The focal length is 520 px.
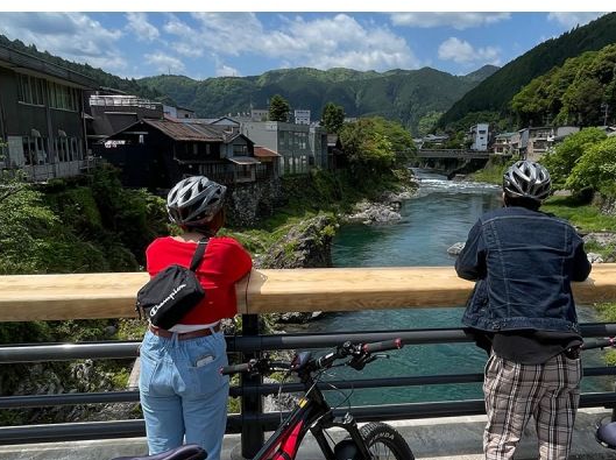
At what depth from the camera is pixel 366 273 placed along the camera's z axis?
2.70 m

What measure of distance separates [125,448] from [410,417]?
5.16ft

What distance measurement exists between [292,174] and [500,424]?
53.2 m

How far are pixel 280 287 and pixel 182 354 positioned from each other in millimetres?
507

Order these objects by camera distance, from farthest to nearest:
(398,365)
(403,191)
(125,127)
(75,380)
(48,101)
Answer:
(403,191) → (125,127) → (48,101) → (398,365) → (75,380)

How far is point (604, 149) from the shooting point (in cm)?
2913

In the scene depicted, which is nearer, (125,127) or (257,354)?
(257,354)

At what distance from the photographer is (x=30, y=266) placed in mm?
15200

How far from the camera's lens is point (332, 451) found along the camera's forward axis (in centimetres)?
224

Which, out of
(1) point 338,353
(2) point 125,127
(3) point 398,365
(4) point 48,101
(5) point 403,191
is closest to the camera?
(1) point 338,353

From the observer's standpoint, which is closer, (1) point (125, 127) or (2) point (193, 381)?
(2) point (193, 381)

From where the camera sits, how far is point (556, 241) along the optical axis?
2.15 metres

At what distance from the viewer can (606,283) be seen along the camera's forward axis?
7.85ft

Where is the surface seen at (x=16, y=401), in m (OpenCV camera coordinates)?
(-1.35, 0.80, 2.55)

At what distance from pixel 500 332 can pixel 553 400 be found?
0.41m

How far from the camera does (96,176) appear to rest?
28.8 metres

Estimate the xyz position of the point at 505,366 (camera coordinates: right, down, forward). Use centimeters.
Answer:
(86, 59, 217)

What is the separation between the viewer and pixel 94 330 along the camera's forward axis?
15858 millimetres

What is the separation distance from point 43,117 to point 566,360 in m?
28.9

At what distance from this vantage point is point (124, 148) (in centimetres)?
3763

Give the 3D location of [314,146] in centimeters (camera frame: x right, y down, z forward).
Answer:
(95, -973, 6163)

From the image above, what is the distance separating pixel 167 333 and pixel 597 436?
1.88 metres

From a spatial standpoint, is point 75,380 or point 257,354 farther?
point 75,380
